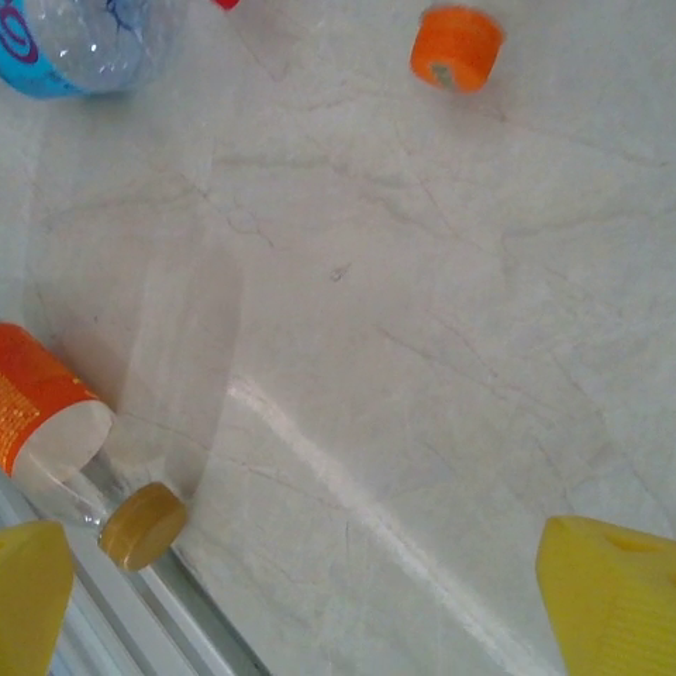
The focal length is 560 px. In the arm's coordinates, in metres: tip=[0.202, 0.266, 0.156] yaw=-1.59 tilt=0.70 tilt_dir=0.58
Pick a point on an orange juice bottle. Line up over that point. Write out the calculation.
Orange juice bottle: at (38, 421)
Where the gripper would land: (457, 459)
Gap right in the image ≈ -0.187 m
Gap up in the image ≈ 0.015 m
Image right, in the arm's axes = (cos(yaw), sin(yaw)) = (cos(-1.59), sin(-1.59)) = (-0.019, -1.000)
Image up, in the arm's axes = (-sin(yaw), cos(yaw)) = (1.000, -0.019)
Move = gap right × image right + gap up × image up = -0.187 × (-0.019, -1.000) + 0.015 × (1.000, -0.019) = (0.019, 0.187) m
New position = tip + move = (0.202, 0.266) + (0.019, 0.187) = (0.221, 0.453) m
Length of the move = √(0.019² + 0.187²) = 0.188 m
Lined up already (within 0.02 m)? 0.188 ≥ 0.02, so no
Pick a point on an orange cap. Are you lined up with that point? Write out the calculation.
Orange cap: at (458, 41)
Where the gripper would land: (457, 459)
Gap right in the image ≈ 0.014 m
Gap up in the image ≈ 0.148 m
Image right, in the arm's axes = (cos(yaw), sin(yaw)) = (cos(-1.59), sin(-1.59)) = (-0.019, -1.000)
Image up, in the arm's axes = (-sin(yaw), cos(yaw)) = (1.000, -0.019)
Move = gap right × image right + gap up × image up = 0.014 × (-0.019, -1.000) + 0.148 × (1.000, -0.019) = (0.148, -0.017) m
New position = tip + move = (0.202, 0.266) + (0.148, -0.017) = (0.350, 0.249) m
Length of the move = √(0.148² + (-0.017)²) = 0.149 m
Lined up (within 0.02 m)? 0.149 ≥ 0.02, so no
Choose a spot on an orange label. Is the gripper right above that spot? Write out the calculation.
Orange label: at (0, 383)
Where the gripper would land: (457, 459)
Gap right in the image ≈ -0.212 m
Gap up in the image ≈ 0.034 m
Image right, in the arm's axes = (cos(yaw), sin(yaw)) = (cos(-1.59), sin(-1.59)) = (-0.019, -1.000)
Image up, in the arm's axes = (-sin(yaw), cos(yaw)) = (1.000, -0.019)
Move = gap right × image right + gap up × image up = -0.212 × (-0.019, -1.000) + 0.034 × (1.000, -0.019) = (0.038, 0.211) m
New position = tip + move = (0.202, 0.266) + (0.038, 0.211) = (0.240, 0.477) m
Length of the move = √(0.038² + 0.211²) = 0.214 m
Lined up (within 0.02 m)? 0.214 ≥ 0.02, so no
